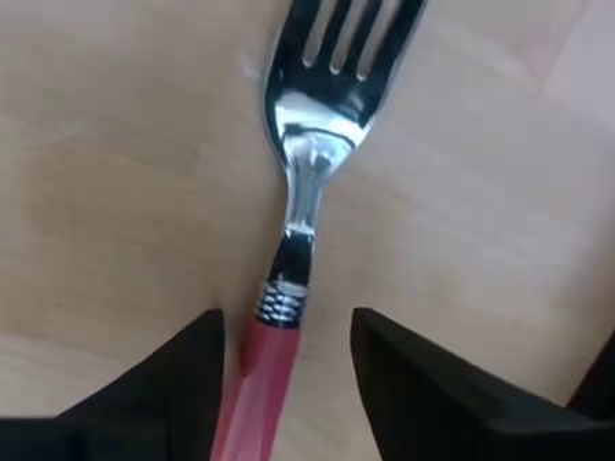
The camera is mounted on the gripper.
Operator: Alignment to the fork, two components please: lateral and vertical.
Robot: right by 0.6 centimetres; up by 5.3 centimetres
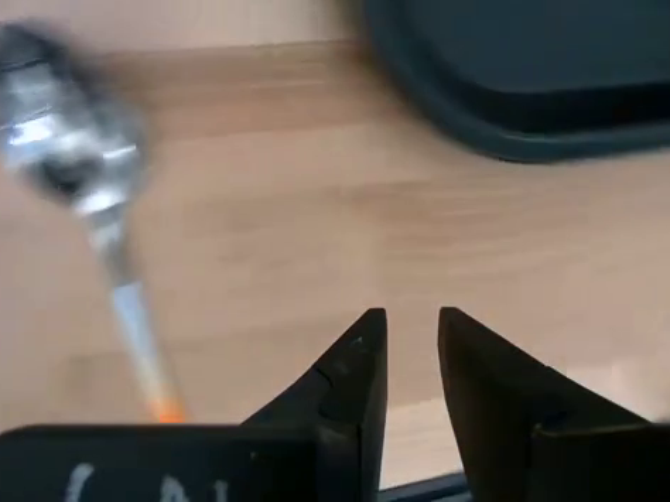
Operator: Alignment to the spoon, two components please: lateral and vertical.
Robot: left by 10.4 centimetres; up by 4.2 centimetres
